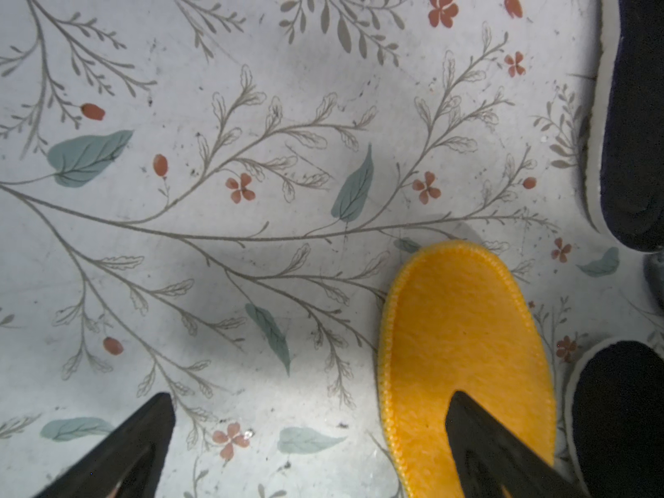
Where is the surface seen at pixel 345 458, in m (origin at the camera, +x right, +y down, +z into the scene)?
(0.006, 0.094, 0.135)

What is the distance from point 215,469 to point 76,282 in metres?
0.094

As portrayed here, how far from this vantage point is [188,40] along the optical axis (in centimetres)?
11.0

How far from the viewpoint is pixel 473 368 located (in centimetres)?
14.1

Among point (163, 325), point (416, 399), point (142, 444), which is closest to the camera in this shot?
point (142, 444)

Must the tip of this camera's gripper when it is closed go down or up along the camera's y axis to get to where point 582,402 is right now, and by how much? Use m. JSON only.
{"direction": "down", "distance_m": 0.026}

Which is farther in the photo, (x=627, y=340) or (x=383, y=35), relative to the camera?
(x=627, y=340)

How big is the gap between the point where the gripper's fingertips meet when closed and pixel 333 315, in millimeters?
42

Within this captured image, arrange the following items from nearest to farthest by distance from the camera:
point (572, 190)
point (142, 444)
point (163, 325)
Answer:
point (142, 444), point (163, 325), point (572, 190)

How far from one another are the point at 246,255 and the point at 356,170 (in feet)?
0.202

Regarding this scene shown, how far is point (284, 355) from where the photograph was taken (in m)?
0.125

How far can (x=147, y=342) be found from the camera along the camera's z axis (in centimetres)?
11.1

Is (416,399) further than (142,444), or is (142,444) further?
(416,399)

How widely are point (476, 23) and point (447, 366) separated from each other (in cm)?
15.6

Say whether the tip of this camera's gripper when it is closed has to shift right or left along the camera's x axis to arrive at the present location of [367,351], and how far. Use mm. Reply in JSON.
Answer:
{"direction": "right", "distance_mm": 24}

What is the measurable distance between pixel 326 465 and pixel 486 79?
192 millimetres

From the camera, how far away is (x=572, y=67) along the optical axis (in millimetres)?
158

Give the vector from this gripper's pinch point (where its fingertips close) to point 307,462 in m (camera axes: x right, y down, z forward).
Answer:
(-0.004, 0.043, 0.035)

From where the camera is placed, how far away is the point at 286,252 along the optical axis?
0.124 metres

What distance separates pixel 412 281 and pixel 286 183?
71mm

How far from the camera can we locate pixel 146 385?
0.364 feet

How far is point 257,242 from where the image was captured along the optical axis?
12.0 cm

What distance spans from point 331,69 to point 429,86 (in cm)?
4.8

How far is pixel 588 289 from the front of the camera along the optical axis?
0.545ft

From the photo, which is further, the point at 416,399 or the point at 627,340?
the point at 627,340

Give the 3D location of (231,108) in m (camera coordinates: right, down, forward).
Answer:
(-0.043, -0.056, 0.116)

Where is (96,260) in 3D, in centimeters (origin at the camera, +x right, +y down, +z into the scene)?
(-9.5, 0.4, 10.4)
